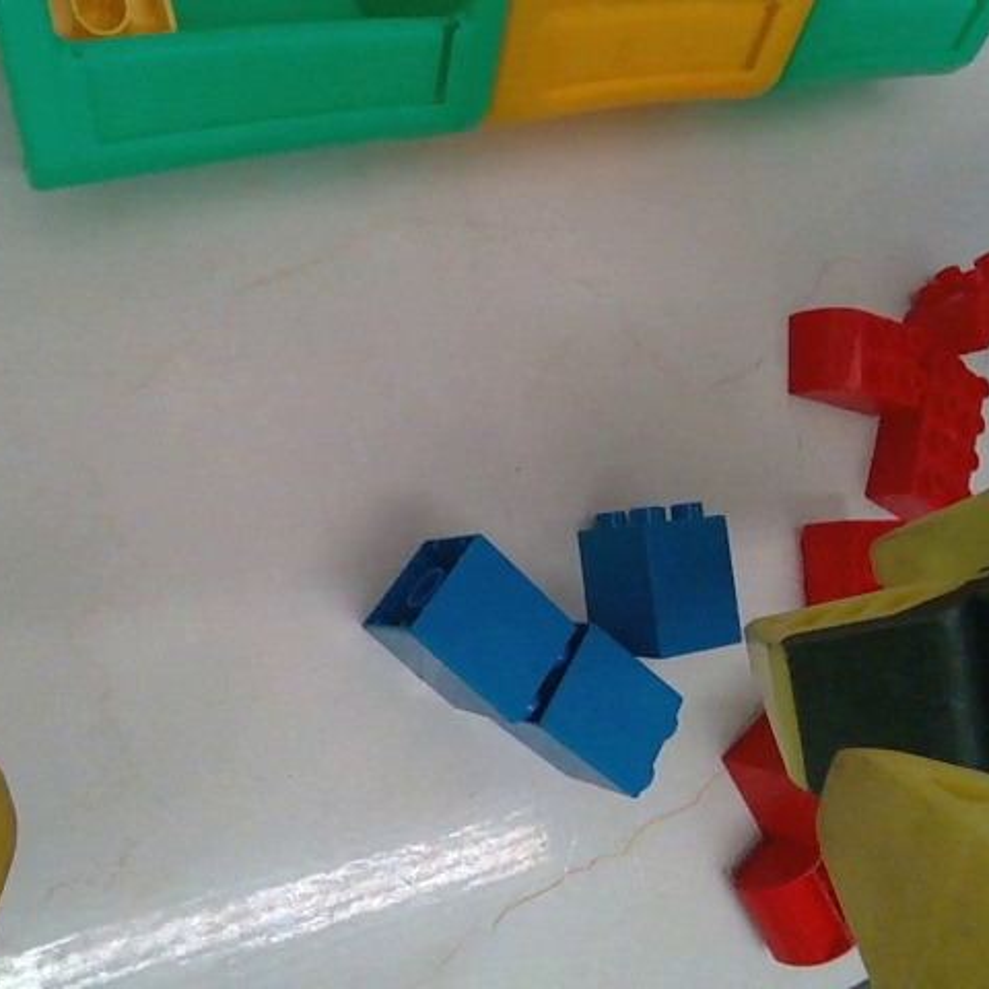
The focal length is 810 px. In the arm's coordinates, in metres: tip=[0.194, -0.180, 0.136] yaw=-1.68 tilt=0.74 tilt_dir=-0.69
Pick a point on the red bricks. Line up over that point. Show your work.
Red bricks: at (897, 382)
Going straight down, the gripper lands at: (196, 701)
Offset right in the image ≈ 0.250 m
Offset up in the image ≈ 0.103 m
Image right, in the arm's axes = (cos(yaw), sin(yaw)) = (cos(-1.68), sin(-1.68)) = (-0.109, -0.994)
Image up, in the arm's axes = (-sin(yaw), cos(yaw)) = (0.994, -0.109)
Move = offset right * image right + offset up * image up = 0.250 * (-0.109, -0.994) + 0.103 * (0.994, -0.109) = (0.075, -0.260) m
Target = tip + move = (0.194, -0.180) + (0.075, -0.260) = (0.269, -0.440) m
Length of the move = sqrt(0.075^2 + (-0.260)^2) = 0.271 m
Lined up before moving (within 0.02 m)? 0.271 >= 0.02, so no
